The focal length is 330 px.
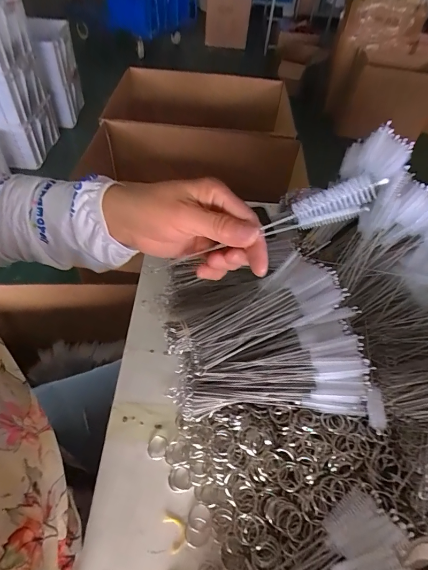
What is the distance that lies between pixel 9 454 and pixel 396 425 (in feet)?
1.192

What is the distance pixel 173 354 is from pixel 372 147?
41.8cm

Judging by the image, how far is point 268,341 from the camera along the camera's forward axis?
0.413 m

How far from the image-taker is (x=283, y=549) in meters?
0.315

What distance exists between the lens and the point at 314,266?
0.445 metres

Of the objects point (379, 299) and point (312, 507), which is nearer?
point (312, 507)

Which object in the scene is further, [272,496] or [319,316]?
[319,316]

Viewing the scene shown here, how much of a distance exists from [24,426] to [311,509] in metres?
0.273

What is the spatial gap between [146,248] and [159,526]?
11.11 inches

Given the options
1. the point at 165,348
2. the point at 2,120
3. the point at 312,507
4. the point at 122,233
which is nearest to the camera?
the point at 122,233

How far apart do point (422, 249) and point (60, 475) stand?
535 mm

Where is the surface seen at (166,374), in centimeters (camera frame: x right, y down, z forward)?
(-6.3, 11.7, 43.9)

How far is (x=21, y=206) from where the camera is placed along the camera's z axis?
313 millimetres

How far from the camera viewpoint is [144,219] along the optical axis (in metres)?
0.257

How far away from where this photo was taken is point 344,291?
40.8cm

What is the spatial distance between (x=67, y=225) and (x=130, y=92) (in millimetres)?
1244

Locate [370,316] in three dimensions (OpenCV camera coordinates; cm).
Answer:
(22.6, 4.6, 48.4)

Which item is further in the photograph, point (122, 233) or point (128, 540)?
point (128, 540)

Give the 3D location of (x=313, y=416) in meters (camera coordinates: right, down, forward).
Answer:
(0.111, 0.147, 0.373)

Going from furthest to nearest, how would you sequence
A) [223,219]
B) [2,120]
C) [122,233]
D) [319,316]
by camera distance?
[2,120] > [319,316] > [122,233] > [223,219]

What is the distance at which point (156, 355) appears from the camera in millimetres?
457

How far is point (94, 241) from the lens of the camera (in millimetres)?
290

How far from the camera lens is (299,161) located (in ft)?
3.603
